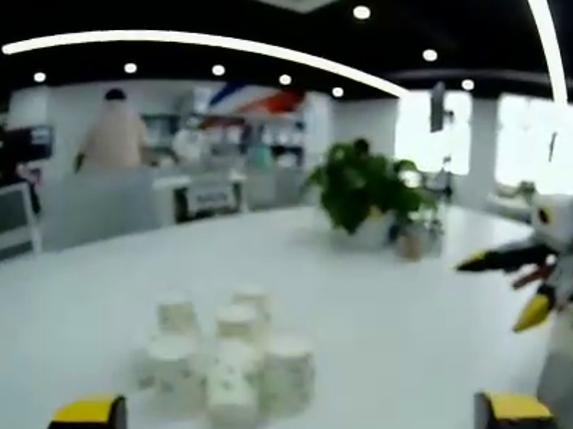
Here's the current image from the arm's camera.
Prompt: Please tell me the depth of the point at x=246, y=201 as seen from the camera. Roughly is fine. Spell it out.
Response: three hundred five centimetres

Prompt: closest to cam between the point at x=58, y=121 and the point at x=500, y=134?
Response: the point at x=58, y=121

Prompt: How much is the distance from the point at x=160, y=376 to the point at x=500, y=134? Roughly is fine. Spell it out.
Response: five hundred eighty-six centimetres

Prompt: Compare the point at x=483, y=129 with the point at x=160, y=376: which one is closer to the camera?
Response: the point at x=160, y=376

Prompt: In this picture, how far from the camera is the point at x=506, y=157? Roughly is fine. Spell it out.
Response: four hundred twenty-seven centimetres

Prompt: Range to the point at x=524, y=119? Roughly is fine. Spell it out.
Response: three hundred ninety-two centimetres

